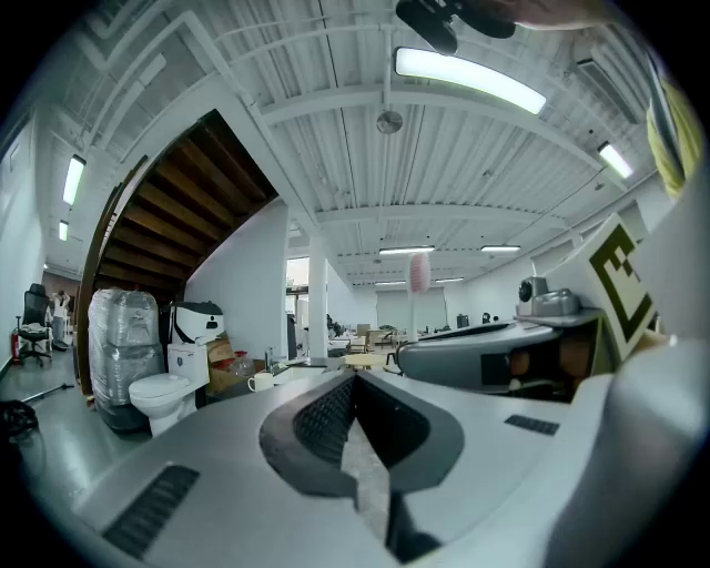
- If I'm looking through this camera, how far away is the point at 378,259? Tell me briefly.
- About 13.8 feet.
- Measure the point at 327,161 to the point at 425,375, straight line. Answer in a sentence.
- They're about 7.2 feet apart.
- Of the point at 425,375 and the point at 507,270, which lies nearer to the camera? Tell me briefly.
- The point at 425,375, I think.
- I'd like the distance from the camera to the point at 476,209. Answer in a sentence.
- It's roughly 7.9 feet from the lens.
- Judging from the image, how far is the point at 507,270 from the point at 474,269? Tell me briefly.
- 3.6 feet
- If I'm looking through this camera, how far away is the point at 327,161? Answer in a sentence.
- The camera is 5.5 feet from the point at 327,161.
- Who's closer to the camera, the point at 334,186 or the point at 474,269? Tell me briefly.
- Going with the point at 334,186.
